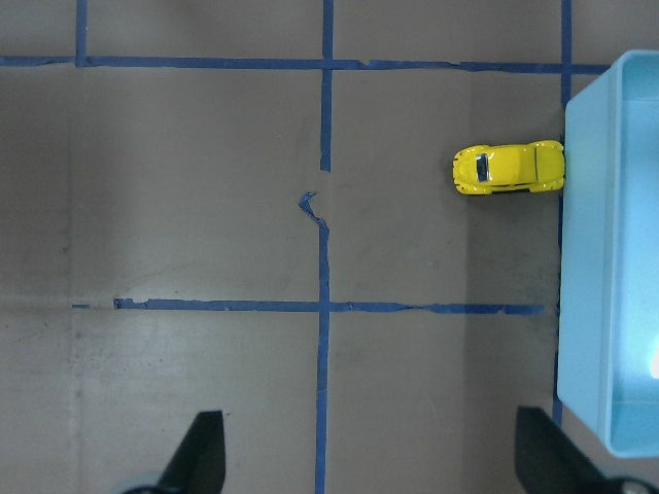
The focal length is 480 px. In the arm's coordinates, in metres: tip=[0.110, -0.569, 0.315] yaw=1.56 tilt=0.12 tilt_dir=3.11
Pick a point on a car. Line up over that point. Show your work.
Car: pixel (531, 167)
Spot straight below the gripper: (344, 314)
Gap right in the picture ≈ 0.176 m
Gap up in the picture ≈ 0.137 m
Picture right, in the arm's axes = (cos(yaw), sin(yaw)) = (cos(1.56), sin(1.56)) = (0.011, 1.000)
Picture up, in the arm's axes = (-sin(yaw), cos(yaw)) = (-1.000, 0.011)
Move = gap right × picture right + gap up × picture up = 0.176 × (0.011, 1.000) + 0.137 × (-1.000, 0.011) = (-0.135, 0.178) m
Goal = tip + move = (0.110, -0.569) + (-0.135, 0.178) = (-0.025, -0.391) m
Distance to move = √((-0.135)² + 0.178²) = 0.223 m
Lined up before moving (within 0.02 m)? 0.223 ≥ 0.02, so no
